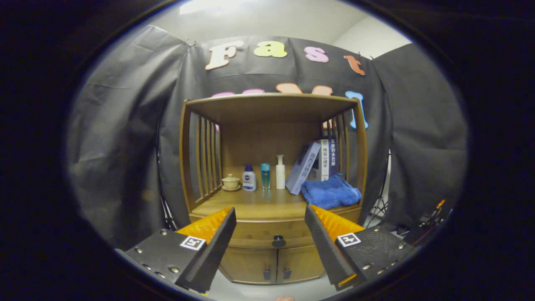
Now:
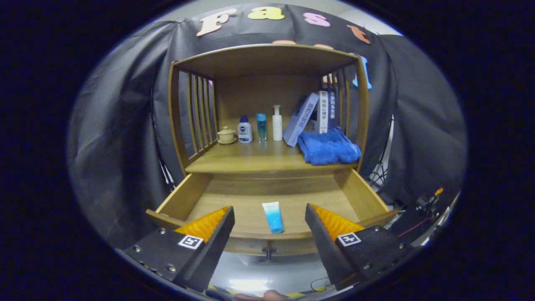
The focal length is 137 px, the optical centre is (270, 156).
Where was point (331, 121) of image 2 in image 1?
[332, 169]
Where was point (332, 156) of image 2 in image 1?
[335, 201]
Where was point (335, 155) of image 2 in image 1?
[337, 200]
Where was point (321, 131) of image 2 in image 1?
[322, 179]
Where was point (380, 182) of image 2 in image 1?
[382, 214]
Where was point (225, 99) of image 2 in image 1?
[231, 145]
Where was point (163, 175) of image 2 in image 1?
[162, 209]
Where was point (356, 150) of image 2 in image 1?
[356, 193]
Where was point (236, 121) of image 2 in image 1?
[241, 169]
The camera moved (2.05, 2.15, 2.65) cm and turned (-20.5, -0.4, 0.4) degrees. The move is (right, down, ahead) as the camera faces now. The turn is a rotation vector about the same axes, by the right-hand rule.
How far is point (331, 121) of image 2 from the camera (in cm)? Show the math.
Match in image 1: (332, 169)
Lens distortion: too large to triangulate
Depth ≈ 49.3 cm
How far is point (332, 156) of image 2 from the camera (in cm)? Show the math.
Match in image 1: (335, 201)
Lens distortion: too large to triangulate
Depth ≈ 35.4 cm
